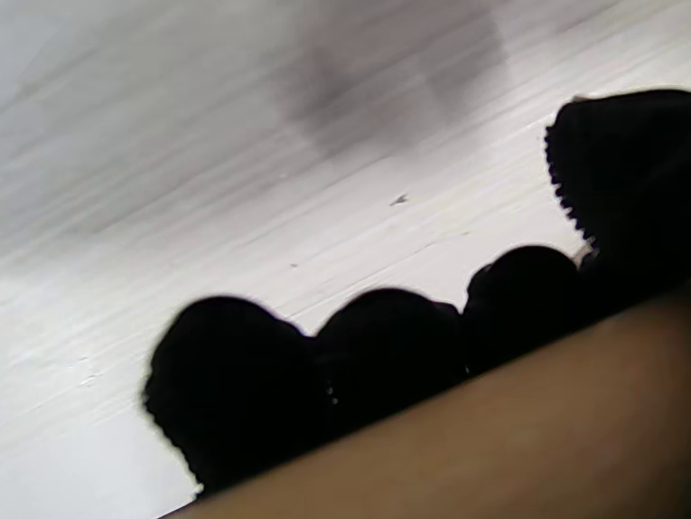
Estimate the distance from the camera to the spot at pixel (570, 28). Answer: About 11.0 centimetres.
Is the spot at pixel (636, 4) less than 20 centimetres away from where the picture was taken? Write 1 for yes and 0 for no. Answer: 1
From where this photo was taken, how far away is the spot at pixel (620, 46)? Answer: Roughly 11.8 centimetres.
